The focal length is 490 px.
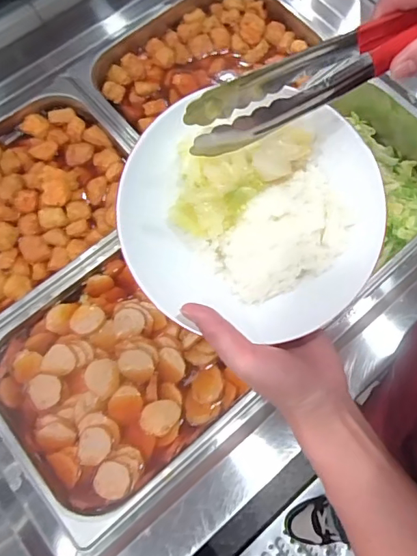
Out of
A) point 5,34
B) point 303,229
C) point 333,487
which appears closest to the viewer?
point 333,487

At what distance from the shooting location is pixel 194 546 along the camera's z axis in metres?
0.499

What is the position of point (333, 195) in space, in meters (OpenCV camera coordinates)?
(0.102, -0.066, 0.382)

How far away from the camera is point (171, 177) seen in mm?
401

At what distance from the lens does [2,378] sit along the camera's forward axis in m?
0.609

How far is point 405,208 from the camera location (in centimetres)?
66.3

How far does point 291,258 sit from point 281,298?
0.110 feet

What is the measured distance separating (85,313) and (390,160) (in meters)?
0.481

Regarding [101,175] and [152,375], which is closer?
[152,375]

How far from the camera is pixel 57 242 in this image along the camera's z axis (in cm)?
66.7

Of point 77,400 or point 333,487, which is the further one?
point 77,400

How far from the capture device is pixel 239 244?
0.379 m

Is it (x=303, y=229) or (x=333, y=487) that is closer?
(x=333, y=487)

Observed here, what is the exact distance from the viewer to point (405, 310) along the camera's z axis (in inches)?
21.79

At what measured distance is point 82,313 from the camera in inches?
24.55

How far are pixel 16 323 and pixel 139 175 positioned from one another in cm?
32.5

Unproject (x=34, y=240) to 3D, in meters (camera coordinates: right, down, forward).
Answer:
(-0.214, -0.049, 0.672)

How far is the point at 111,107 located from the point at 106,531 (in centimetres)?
52.5

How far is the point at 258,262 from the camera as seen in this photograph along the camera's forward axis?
0.378m

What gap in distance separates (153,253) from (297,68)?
16.9 cm

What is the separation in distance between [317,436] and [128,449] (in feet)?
0.937

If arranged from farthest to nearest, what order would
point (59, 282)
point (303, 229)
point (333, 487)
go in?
point (59, 282) > point (303, 229) > point (333, 487)

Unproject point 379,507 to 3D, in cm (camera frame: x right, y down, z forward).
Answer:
(11.3, 14.9, 31.0)
